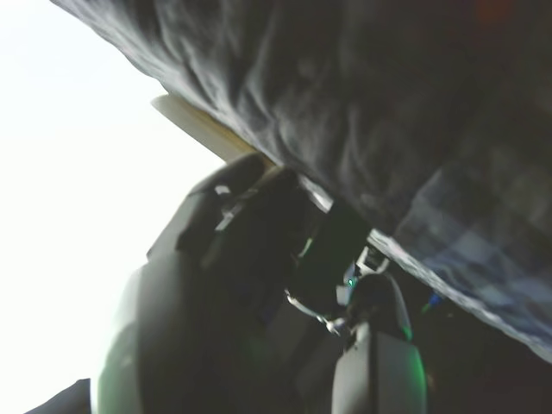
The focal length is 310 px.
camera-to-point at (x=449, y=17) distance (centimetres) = 7.1
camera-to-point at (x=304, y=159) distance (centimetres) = 11.2
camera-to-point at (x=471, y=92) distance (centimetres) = 7.2
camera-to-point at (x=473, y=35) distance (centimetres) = 7.1
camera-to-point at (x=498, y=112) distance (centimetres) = 7.1
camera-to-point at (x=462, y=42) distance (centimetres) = 7.1
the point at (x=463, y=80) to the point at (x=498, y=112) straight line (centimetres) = 1.2
